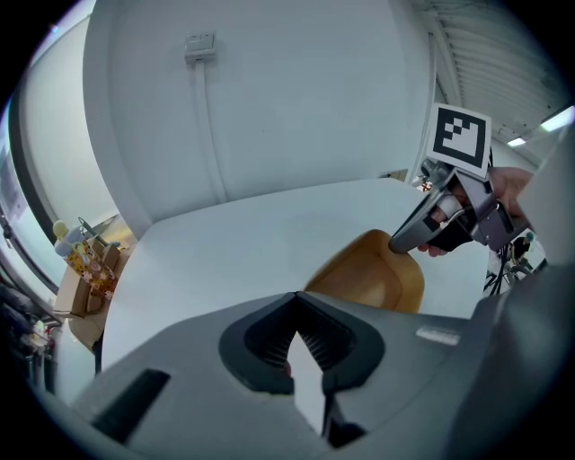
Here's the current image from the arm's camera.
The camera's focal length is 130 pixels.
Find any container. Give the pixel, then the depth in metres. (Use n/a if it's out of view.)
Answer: (368, 275), 0.157 metres
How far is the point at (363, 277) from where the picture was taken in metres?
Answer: 0.155 metres
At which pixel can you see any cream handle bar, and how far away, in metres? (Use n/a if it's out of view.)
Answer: n/a
